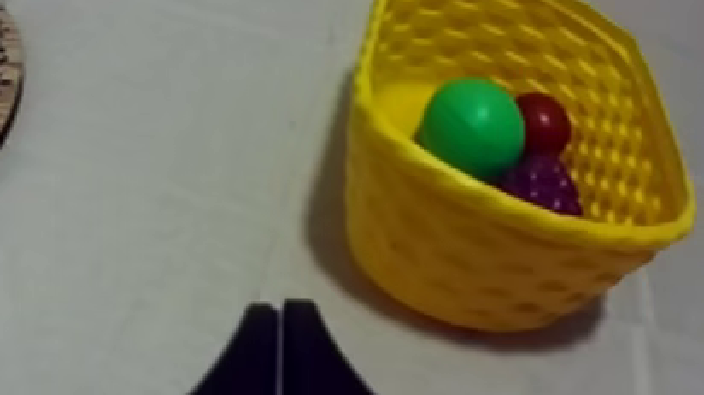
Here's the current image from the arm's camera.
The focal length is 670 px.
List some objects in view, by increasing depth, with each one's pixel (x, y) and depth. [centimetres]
1. purple grape bunch: [540, 180], 34.7 cm
2. green ball: [475, 127], 36.4 cm
3. red ball: [547, 125], 40.1 cm

